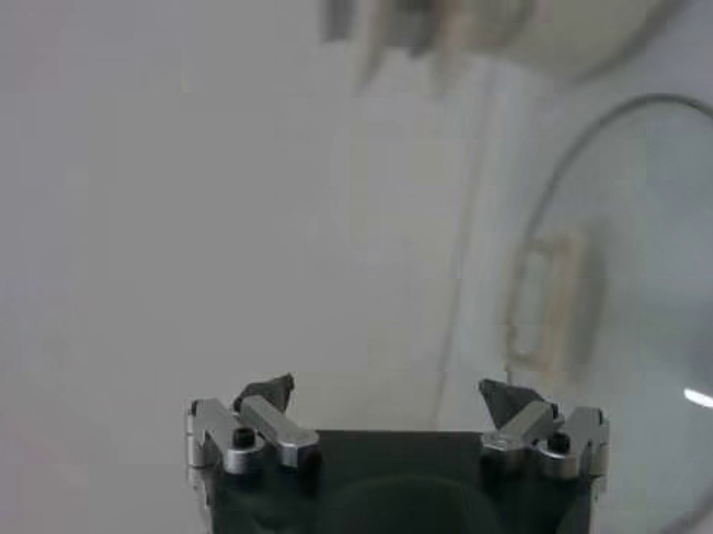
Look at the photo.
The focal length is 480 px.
Question: how far away is the cover at pixel column 659, row 306 from the camera in this shot
Answer: 26.8 centimeters

Question: how far away is point column 41, row 124 from the camera in this shot
Answer: 65.0 centimeters

Question: how far away is point column 189, row 227 from the camera in this shot
Answer: 66.2 centimeters

Question: how far away is point column 706, row 309 from the camera in this shot
Answer: 23.5 centimeters

Question: how far away is point column 315, row 396 from the camera in this shot
Answer: 68.1 centimeters

